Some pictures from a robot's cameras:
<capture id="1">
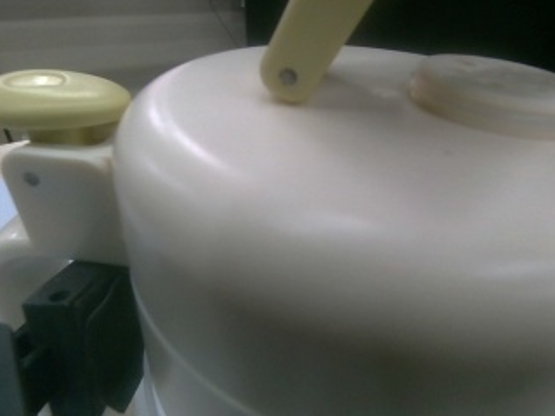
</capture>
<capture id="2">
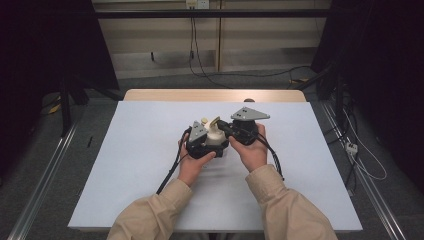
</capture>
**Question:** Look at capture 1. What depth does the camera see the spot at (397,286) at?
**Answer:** 0.042 metres.

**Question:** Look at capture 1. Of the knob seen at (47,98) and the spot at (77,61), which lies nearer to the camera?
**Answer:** The knob seen at (47,98).

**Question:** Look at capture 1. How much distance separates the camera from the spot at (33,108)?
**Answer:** 0.064 metres.

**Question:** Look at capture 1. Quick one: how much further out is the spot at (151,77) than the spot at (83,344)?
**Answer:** 1.309 metres.

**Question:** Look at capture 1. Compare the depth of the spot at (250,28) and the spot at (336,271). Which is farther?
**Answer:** The spot at (250,28).

